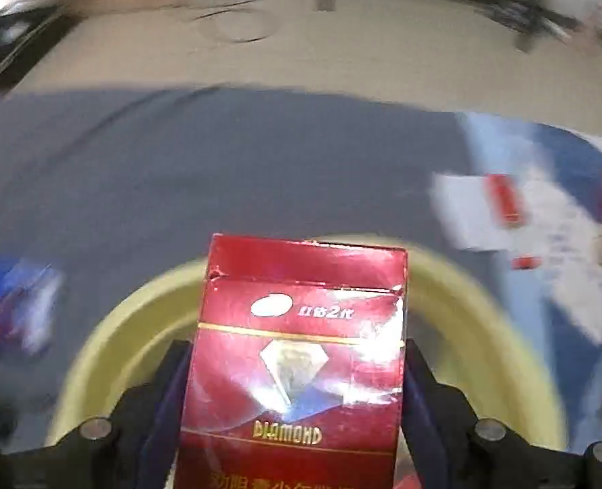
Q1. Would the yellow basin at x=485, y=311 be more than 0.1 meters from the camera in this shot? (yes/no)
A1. yes

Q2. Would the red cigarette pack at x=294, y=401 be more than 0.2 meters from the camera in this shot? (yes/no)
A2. no

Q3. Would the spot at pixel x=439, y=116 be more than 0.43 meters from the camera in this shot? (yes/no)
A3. no

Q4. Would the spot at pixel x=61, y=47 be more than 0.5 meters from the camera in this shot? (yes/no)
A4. yes

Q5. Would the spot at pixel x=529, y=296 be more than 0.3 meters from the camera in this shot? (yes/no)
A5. no

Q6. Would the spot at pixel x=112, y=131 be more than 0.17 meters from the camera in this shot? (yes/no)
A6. yes

